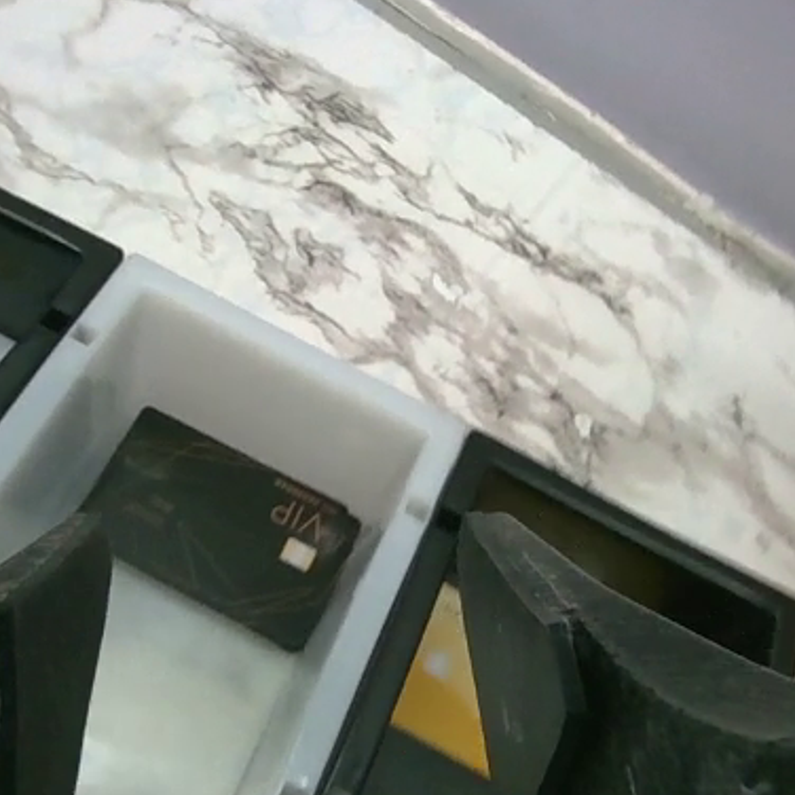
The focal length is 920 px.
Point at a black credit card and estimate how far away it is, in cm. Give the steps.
Position in the image: (218, 527)
Endpoints: (184, 592), (254, 462)
Size in the image = √((254 - 184)² + (592 - 462)²) = 148 px
True size ≈ 5.3 cm
Distance = focal length × true size / size in the image = 920 × 5.3 / 148 = 32.9 cm
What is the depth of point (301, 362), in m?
0.287
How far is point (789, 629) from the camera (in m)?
0.280
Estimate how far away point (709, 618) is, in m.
0.293
